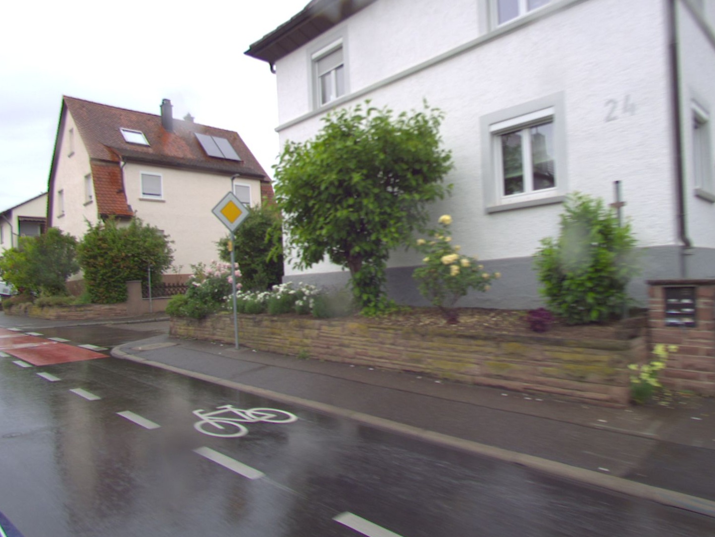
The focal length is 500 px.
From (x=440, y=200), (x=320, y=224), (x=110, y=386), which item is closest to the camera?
(x=320, y=224)

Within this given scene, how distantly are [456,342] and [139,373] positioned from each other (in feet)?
60.0

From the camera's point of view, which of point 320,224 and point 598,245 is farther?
point 320,224

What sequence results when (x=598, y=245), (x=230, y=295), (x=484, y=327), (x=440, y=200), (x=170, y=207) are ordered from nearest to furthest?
(x=598, y=245) < (x=484, y=327) < (x=440, y=200) < (x=230, y=295) < (x=170, y=207)

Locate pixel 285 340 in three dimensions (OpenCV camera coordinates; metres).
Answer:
(-1.30, 1.29, 9.17)

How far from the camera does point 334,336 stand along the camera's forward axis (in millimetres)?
8153

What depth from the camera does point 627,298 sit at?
5.75 meters

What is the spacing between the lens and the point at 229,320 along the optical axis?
10579mm

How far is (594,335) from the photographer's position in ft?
17.3

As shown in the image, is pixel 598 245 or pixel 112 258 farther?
pixel 112 258

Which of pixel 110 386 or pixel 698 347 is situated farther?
pixel 110 386

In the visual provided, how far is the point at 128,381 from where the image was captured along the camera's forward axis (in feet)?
67.5

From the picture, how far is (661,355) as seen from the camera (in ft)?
17.4

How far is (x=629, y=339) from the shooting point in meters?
4.97

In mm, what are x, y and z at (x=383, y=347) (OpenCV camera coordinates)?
(390, 1140, 7334)

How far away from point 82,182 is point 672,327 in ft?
89.4

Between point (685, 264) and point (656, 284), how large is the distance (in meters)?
0.43

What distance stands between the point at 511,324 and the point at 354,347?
2.53 meters

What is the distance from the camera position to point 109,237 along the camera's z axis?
20.9 m

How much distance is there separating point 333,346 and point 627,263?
4525 mm

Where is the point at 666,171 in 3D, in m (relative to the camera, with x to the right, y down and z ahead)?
(4.15, -1.26, 6.41)

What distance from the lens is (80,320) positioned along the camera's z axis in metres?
20.7

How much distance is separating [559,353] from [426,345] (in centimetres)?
191
